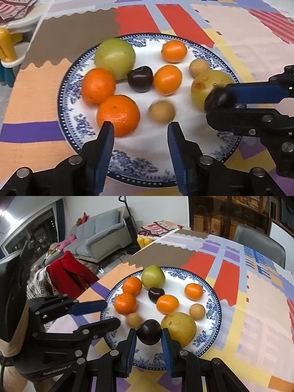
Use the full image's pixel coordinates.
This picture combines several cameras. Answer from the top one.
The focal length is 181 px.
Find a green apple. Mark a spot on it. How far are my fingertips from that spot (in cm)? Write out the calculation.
Where the fingertips would meet: pixel (140, 128), depth ≈ 13.1 cm
Green apple: pixel (115, 57), depth ≈ 19.3 cm
Forward = object depth − fingertip depth = 19.3 − 13.1 = 6.2 cm
Right of the fingertips ≈ -2.7 cm
Down from the fingertips ≈ -6.0 cm
Total distance = √(forward² + right² + down²) = √(6.2² + (-2.7)² + (-6.0)²) = 9.0 cm
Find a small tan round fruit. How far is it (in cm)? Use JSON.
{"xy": [162, 112], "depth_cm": 15.8}
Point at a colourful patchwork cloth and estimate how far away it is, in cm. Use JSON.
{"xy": [245, 34], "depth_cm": 32.5}
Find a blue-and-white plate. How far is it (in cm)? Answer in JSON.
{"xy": [72, 134], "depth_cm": 15.7}
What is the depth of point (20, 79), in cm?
21.7
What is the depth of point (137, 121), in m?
0.161
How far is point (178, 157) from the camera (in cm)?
8.7
